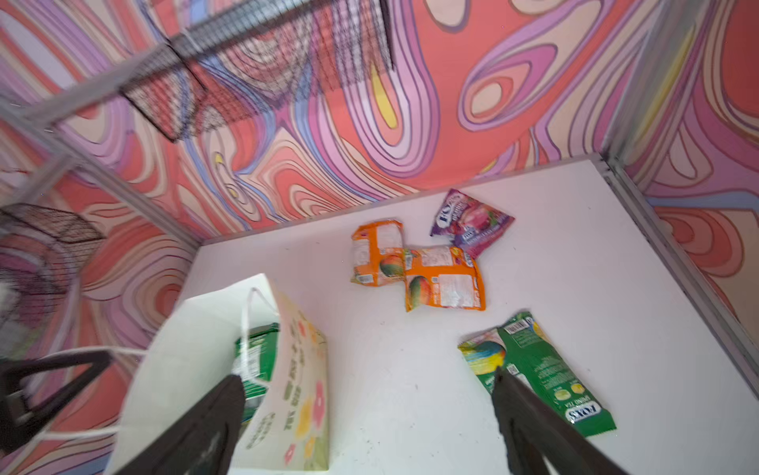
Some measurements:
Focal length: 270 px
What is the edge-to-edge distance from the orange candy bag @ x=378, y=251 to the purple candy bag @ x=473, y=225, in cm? ~6.2 centimetres
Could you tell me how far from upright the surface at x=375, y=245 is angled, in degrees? ~80°
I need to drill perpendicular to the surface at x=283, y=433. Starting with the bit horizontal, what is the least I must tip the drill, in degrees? ~0°
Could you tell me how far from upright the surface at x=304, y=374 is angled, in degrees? ~10°
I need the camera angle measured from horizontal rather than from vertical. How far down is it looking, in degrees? ~51°
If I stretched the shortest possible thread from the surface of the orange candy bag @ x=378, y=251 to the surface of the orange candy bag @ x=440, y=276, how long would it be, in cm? ~1.4 centimetres
